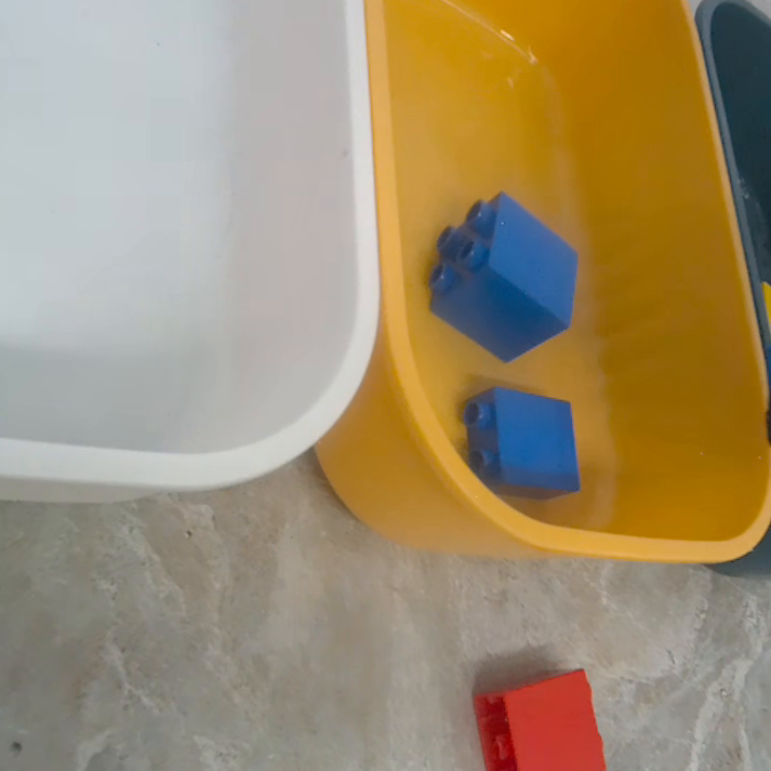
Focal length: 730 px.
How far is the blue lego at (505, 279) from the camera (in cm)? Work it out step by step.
Actual size ≈ 5.4 cm
Opposite edges: (441, 233), (569, 325)
Apparent size = √((569 − 441)² + (325 − 233)²) = 158 px
Distance from the camera = focal length × actual size ÷ apparent size = 730 × 5.4 ÷ 158 = 24.9 cm
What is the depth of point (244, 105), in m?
0.222
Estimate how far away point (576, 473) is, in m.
0.260
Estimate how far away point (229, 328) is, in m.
0.206
